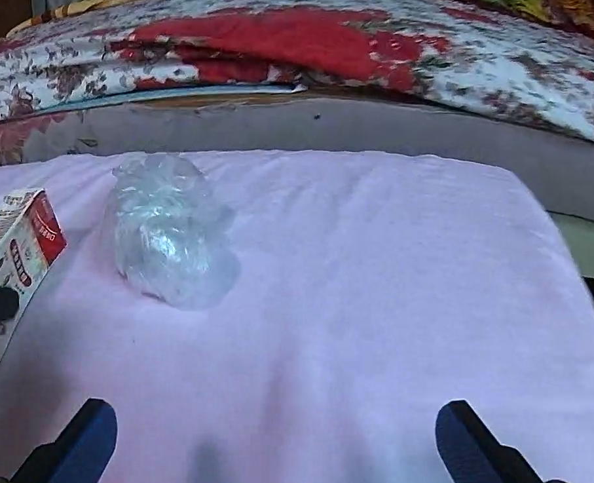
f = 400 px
Input: Camera distance of the floral quilt at 336,59?
Output: 0.347 m.
Input: Which of these two is further from the camera: the carton at 9,256, point 452,88?
Output: Point 452,88.
Input: Is point 318,437 farther from the camera than point 127,53, or is it the other way around?
Output: Point 127,53.
Input: Distance of point 386,286 from the lens?
Output: 0.215 m.
Input: For this image, is the camera closer to point 228,293 or not, when compared with point 547,460? True or false?
Output: False.
Input: Estimate how far from the lens point 318,85 is.
Output: 0.362 m.
Input: Kindly provide the distance between the carton at 9,256 and point 127,53.
Output: 0.266 m.
